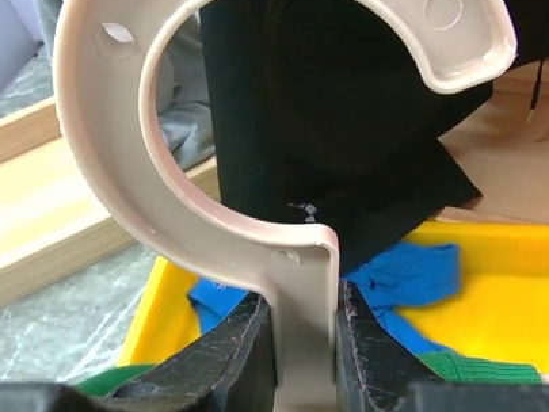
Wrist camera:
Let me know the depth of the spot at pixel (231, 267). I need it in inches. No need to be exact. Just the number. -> 5
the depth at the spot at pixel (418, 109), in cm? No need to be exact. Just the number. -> 44
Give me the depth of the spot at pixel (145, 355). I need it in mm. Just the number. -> 442
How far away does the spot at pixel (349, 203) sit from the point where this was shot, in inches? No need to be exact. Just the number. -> 17
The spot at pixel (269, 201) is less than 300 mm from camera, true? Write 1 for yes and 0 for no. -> 0
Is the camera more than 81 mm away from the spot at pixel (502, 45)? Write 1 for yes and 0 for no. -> 1
